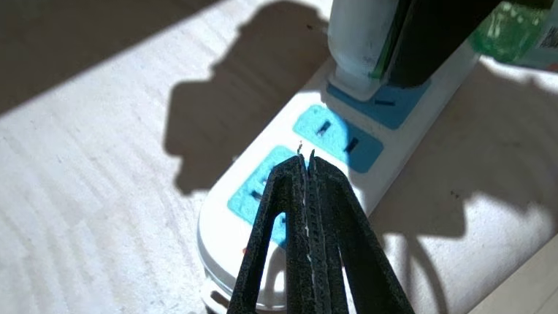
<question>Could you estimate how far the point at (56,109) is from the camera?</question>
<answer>23.7 cm</answer>
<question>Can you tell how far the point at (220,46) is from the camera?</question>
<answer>26.2 cm</answer>
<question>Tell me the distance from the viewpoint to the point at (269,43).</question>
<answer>26.5 cm</answer>
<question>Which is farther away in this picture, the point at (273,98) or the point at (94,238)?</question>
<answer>the point at (273,98)</answer>
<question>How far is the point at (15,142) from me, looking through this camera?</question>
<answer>22.6 cm</answer>
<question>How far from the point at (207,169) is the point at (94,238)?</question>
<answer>6.0 cm</answer>
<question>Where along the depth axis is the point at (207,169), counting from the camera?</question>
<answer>22.4 cm</answer>
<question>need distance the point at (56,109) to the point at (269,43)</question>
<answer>11.7 cm</answer>
